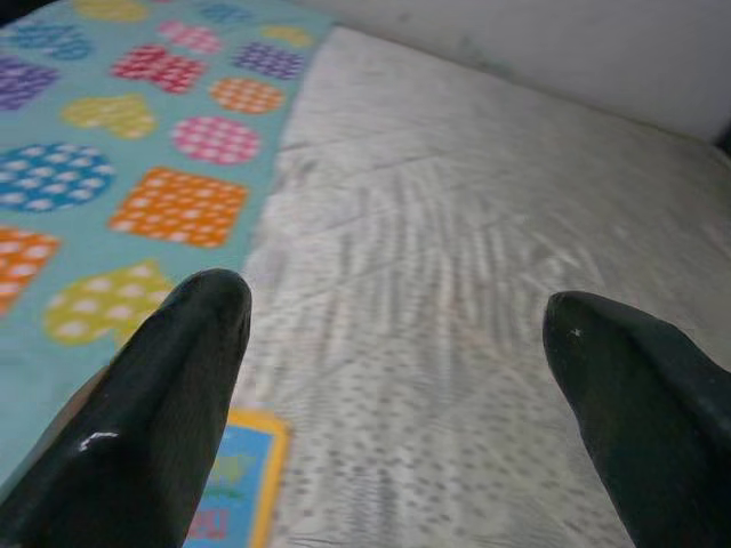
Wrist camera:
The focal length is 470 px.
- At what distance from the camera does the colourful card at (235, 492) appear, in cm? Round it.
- It's roughly 35 cm from the lens.
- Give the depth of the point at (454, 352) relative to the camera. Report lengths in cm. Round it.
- Roughly 52 cm from the viewpoint.
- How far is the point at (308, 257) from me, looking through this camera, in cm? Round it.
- Its depth is about 57 cm.
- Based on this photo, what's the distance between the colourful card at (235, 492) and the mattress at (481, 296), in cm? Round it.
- 38 cm
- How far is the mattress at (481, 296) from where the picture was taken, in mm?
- 603 mm.
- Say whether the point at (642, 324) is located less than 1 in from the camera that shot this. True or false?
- False.
